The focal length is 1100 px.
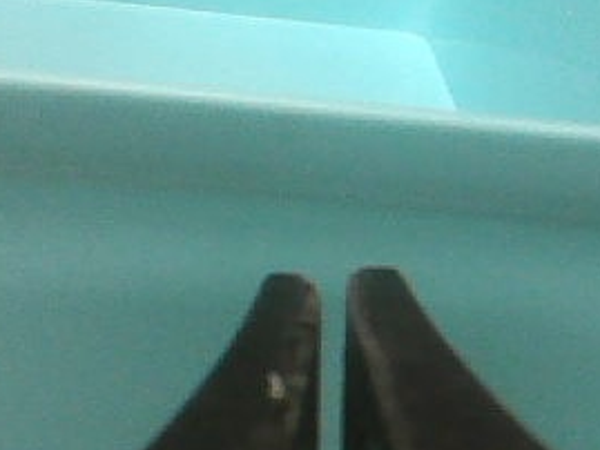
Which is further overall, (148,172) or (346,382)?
(148,172)

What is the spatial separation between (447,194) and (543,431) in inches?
1.82

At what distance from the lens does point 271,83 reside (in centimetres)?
39.6

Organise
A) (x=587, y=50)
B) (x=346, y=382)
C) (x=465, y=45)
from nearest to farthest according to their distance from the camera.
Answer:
(x=346, y=382)
(x=587, y=50)
(x=465, y=45)

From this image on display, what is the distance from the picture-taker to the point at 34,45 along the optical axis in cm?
40.0

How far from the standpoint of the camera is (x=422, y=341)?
0.096 m

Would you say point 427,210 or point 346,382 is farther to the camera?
point 427,210

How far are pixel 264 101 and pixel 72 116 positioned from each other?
0.080 feet

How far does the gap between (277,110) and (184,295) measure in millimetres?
32

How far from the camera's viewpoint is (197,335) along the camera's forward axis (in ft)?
0.523

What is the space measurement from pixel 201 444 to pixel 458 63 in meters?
0.331

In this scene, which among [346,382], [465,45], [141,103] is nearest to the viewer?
[346,382]

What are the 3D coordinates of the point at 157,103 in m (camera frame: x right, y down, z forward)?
(-0.018, -0.015, 0.138)

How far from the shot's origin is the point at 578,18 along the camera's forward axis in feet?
0.916

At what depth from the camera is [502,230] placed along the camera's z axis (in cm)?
15.1

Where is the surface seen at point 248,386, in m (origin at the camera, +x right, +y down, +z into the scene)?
(-0.004, 0.012, 0.088)

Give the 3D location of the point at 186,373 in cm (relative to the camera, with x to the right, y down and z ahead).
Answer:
(-1.6, 2.1, 16.3)

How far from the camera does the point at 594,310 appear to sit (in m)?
0.160

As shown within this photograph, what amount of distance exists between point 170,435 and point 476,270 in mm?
82

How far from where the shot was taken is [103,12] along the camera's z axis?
0.438 m

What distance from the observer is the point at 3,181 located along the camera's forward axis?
0.473ft

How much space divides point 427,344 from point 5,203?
0.236 ft

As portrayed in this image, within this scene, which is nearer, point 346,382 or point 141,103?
point 346,382
